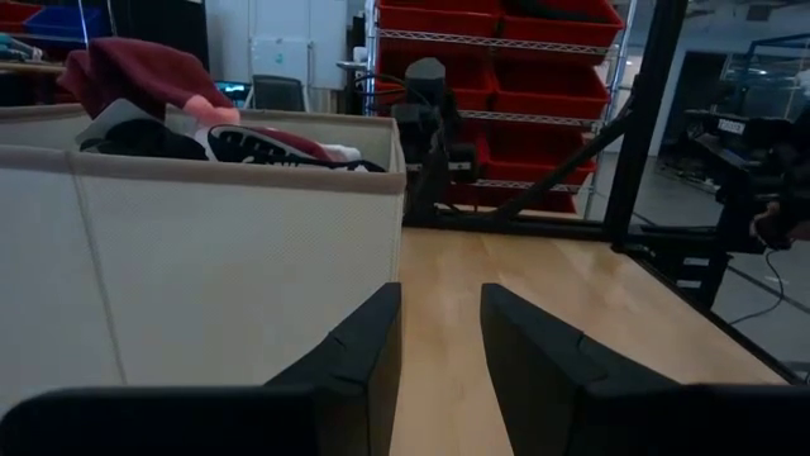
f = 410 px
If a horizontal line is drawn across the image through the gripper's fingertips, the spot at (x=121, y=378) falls below it.
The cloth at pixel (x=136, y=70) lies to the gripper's left.
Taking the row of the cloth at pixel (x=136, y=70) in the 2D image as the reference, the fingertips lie below it.
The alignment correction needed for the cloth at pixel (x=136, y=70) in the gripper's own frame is 0.189 m left and 0.065 m up.
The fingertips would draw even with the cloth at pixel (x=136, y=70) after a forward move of 0.189 m.
